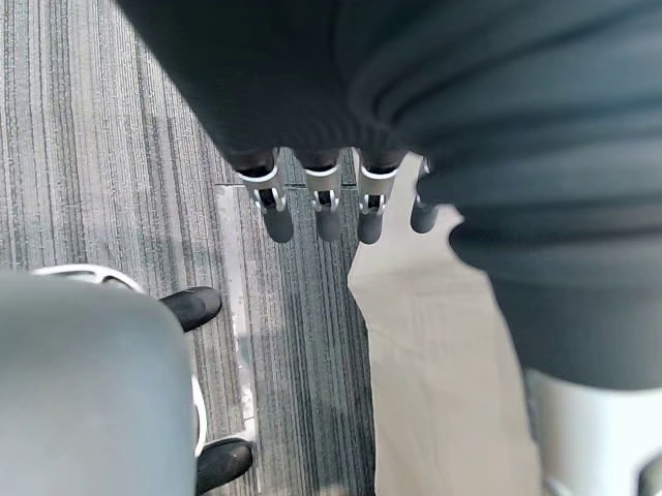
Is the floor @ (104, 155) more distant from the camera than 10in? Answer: Yes.
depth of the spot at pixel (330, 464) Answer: Roughly 23.4in.
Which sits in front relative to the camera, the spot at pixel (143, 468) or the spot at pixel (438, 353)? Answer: The spot at pixel (143, 468).
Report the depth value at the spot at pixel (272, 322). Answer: Roughly 22.5in.
